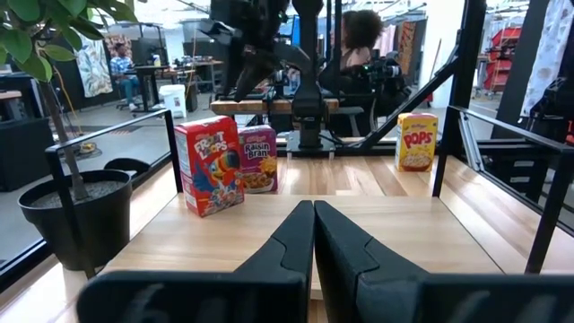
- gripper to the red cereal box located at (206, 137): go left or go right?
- Left.
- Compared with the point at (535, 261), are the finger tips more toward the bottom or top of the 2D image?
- Top.
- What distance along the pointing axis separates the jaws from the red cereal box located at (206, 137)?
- 26.1 centimetres.
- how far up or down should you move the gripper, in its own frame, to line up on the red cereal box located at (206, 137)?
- Down by 3.9 centimetres.
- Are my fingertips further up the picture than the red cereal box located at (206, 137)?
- No.
